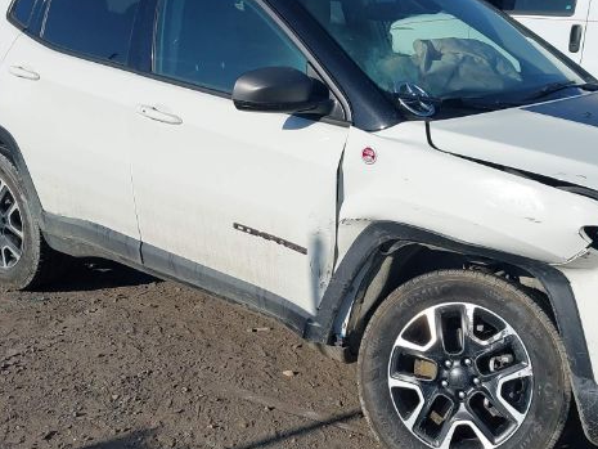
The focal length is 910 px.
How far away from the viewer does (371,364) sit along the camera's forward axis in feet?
11.0

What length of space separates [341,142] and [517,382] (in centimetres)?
106

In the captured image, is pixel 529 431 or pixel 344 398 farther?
pixel 344 398

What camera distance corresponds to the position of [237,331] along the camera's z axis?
15.3 feet

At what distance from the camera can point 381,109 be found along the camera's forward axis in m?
3.30

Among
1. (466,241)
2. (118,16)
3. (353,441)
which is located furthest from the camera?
(118,16)

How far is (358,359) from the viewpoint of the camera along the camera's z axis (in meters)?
3.46

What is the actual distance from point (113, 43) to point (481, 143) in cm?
200

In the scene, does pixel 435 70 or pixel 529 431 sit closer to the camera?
pixel 529 431

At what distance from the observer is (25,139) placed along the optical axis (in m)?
4.65

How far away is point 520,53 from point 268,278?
5.34 feet

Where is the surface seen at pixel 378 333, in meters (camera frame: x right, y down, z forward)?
(0.29, 0.40, 3.32)

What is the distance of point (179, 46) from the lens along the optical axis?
4.02 metres

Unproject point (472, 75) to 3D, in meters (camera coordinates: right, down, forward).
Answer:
(0.73, -0.63, 3.79)

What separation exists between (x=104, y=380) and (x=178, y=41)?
1.53 metres

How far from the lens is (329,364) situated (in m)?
4.31

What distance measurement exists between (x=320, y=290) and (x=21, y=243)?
7.23ft

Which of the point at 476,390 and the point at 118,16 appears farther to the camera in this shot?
the point at 118,16

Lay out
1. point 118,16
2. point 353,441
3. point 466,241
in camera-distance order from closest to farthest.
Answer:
point 466,241, point 353,441, point 118,16

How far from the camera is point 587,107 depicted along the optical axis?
3.62 metres

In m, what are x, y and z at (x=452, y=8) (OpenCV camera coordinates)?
(0.72, -1.01, 4.22)

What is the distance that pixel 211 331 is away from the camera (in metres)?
4.65

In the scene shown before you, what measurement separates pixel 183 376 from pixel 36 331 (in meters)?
0.93
